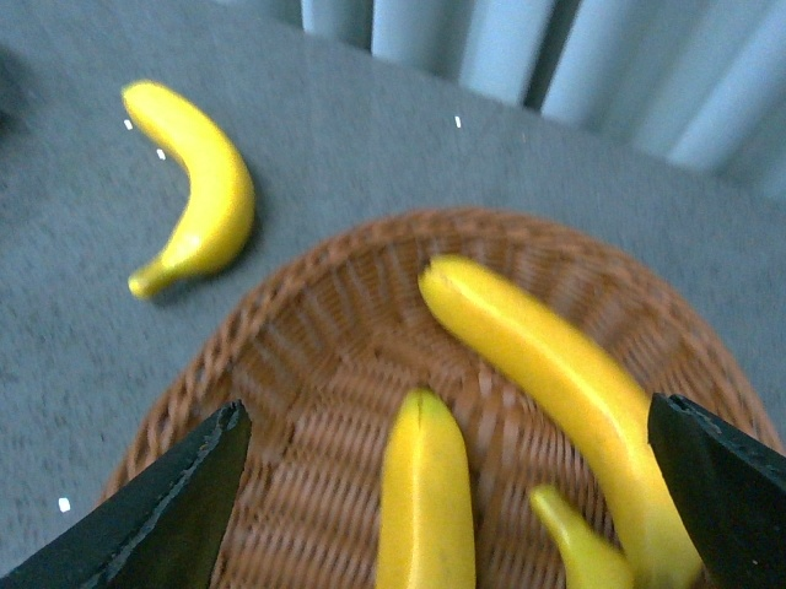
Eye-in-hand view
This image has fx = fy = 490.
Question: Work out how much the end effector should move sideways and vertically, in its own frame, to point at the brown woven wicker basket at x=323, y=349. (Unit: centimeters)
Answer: Left: 4.6 cm; down: 8.5 cm.

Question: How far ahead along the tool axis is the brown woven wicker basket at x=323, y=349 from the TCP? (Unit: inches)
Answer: 5.5 in.

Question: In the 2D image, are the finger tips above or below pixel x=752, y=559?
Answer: Above.

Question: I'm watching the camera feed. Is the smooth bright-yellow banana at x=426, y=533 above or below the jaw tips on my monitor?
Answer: Below.

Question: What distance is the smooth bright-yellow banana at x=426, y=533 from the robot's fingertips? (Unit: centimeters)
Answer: 11.7 cm.

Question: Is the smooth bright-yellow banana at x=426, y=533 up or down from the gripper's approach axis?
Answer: Down.

